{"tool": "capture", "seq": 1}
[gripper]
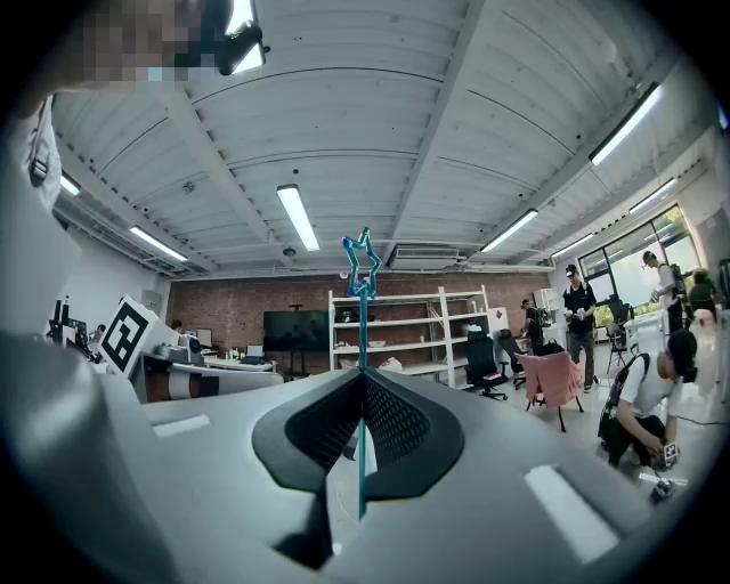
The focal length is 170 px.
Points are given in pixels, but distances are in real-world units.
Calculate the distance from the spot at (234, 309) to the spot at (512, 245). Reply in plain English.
The estimated distance from the spot at (512, 245) to the spot at (234, 309) is 21.1 ft.
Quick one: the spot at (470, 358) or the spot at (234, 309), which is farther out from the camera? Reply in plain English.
As for the spot at (234, 309) and the spot at (470, 358), the farther away is the spot at (234, 309).
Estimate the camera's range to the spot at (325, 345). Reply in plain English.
From the look of it, the spot at (325, 345) is 9.1 ft from the camera.
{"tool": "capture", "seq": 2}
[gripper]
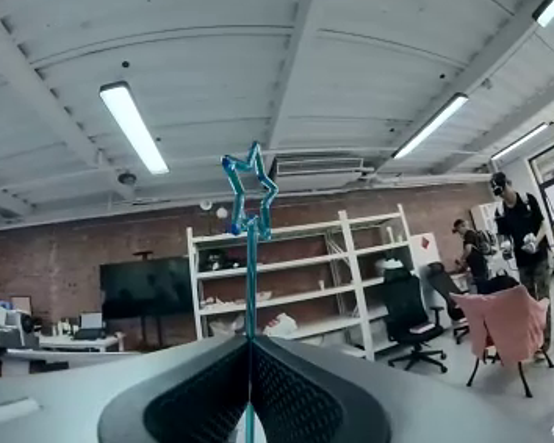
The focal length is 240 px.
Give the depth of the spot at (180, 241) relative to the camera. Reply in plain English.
In camera coordinates, the spot at (180, 241) has a depth of 10.5 ft.
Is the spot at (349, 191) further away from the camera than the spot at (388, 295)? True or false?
True.
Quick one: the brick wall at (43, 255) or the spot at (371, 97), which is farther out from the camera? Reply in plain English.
Comparing the brick wall at (43, 255) and the spot at (371, 97), the more distant object is the brick wall at (43, 255).
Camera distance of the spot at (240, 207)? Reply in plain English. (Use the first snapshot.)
From where the picture was taken, the spot at (240, 207) is about 5.6 ft away.
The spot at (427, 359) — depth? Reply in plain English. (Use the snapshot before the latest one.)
The camera sees the spot at (427, 359) at a depth of 10.3 ft.
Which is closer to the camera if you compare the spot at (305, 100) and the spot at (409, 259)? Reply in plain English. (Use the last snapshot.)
Between the spot at (305, 100) and the spot at (409, 259), the one closer to the camera is the spot at (305, 100).
